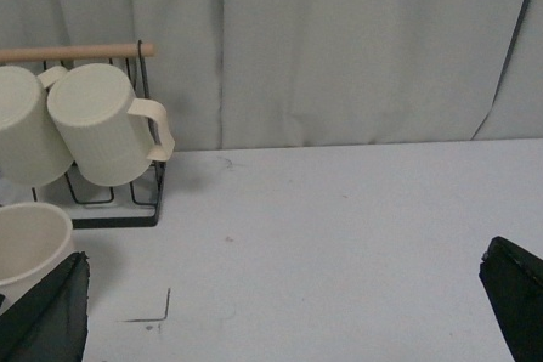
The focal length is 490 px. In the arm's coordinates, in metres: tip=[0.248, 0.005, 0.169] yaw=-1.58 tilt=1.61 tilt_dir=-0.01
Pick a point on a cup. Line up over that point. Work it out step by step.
Cup: at (100, 117)
Going straight down, the gripper lands: below the image
Gap right in the image ~ -0.119 m
Gap up in the image ~ 0.294 m
Image right, in the arm's axes = (cos(yaw), sin(yaw)) = (cos(-1.58), sin(-1.58)) = (-0.009, -1.000)
Image up, in the arm's axes = (-sin(yaw), cos(yaw)) = (1.000, -0.009)
Move = gap right * image right + gap up * image up = -0.119 * (-0.009, -1.000) + 0.294 * (1.000, -0.009) = (0.295, 0.116) m
Goal = tip + move = (0.248, 0.005) + (0.295, 0.116) = (0.543, 0.121) m
Length of the move = sqrt(0.295**2 + 0.116**2) = 0.317 m
Already lined up (within 0.02 m)? 0.317 >= 0.02, so no
